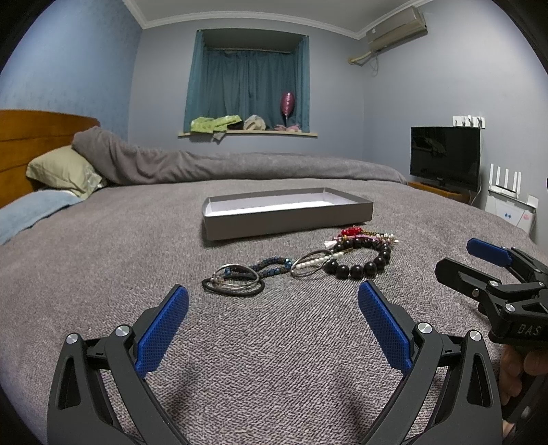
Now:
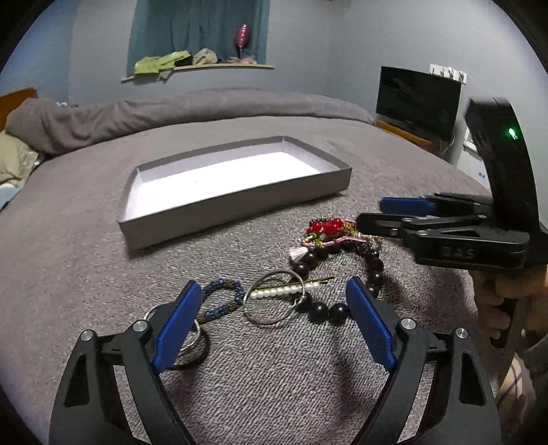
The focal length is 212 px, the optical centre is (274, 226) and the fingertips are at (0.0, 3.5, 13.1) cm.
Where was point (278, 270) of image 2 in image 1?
[316, 251]
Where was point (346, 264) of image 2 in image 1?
[364, 252]
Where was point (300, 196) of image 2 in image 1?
[335, 222]
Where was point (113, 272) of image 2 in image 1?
[189, 251]
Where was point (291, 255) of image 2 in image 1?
[325, 245]
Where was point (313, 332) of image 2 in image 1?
[338, 283]
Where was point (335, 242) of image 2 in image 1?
[355, 237]
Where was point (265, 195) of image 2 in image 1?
[309, 217]
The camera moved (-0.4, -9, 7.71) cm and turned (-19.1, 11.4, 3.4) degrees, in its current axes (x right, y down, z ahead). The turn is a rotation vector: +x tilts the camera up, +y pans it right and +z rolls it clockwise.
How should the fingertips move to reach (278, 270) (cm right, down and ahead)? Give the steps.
Match in image 1: (316, 251)
Lens distortion: small
Corrected for the turn = (316, 251) rotated by (19.1, -11.4, -3.4) degrees = (273, 178)
Parallax in y = 178 − 270 = -92 px
Pixels from centre = 178 − 226 = -48 px
Depth = (focal length × move down − pixels from centre × move ahead) / parallax = (212 × (-9) − (-48) × 7.71) / (-92) = (-1908 − (-370.08)) / (-92) = -1537.92 / (-92) = 16.7 cm
Right of the camera = (x − centre x) × depth / focal length = (278 − 274) × 16.7 / 212 = 0.3 cm
Down from the camera = (y − centre y) × depth / focal length = (270 − 226) × 16.7 / 212 = 3.5 cm
Offset = (right, down, depth) − fingertips = (0.3, 3.5, 16.7) − (0.0, 3.5, 13.1) = (0.3, 0.0, 3.6) cm
Between the fingers? no
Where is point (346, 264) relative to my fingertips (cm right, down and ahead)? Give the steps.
Match in image 1: (364, 252)
Lens distortion: small
Corrected for the turn = (364, 252) rotated by (19.1, -11.4, -3.4) degrees = (318, 177)
Parallax in y = 177 − 264 = -87 px
Pixels from centre = 177 − 226 = -49 px
Depth = (focal length × move down − pixels from centre × move ahead) / parallax = (212 × (-9) − (-49) × 7.71) / (-87) = (-1908 − (-377.79)) / (-87) = -1530.21 / (-87) = 17.6 cm
Right of the camera ≈ 6.3 cm
Down from the camera ≈ 3.4 cm
Offset = (right, down, depth) − fingertips = (6.3, 3.4, 17.6) − (0.0, 3.5, 13.1) = (6.3, -0.1, 4.5) cm
Between the fingers? no
